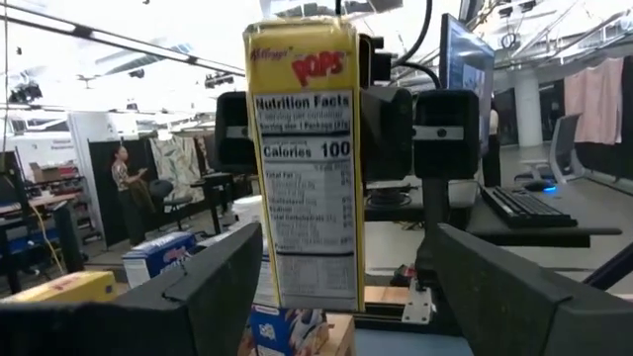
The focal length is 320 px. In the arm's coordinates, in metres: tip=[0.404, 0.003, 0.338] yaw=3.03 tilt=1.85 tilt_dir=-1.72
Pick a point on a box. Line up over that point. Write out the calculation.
Box: pixel (308, 178)
Going straight down, the gripper lands at: (348, 236)
Error right in the picture ≈ -0.013 m
Error up in the picture ≈ 0.015 m
Picture right, in the arm's axes = (cos(yaw), sin(yaw)) = (cos(3.03), sin(3.03)) = (-0.994, 0.111)
Picture up, in the arm's axes = (-sin(yaw), cos(yaw)) = (-0.111, -0.994)
Move = error right * picture right + error up * picture up = -0.013 * (-0.994, 0.111) + 0.015 * (-0.111, -0.994) = (0.011, -0.016) m
New position = tip + move = (0.404, 0.003) + (0.011, -0.016) = (0.415, -0.013) m
Length of the move = sqrt(0.011^2 + (-0.016)^2) = 0.019 m
Lined up already (within 0.02 m)? 0.019 < 0.02, so yes
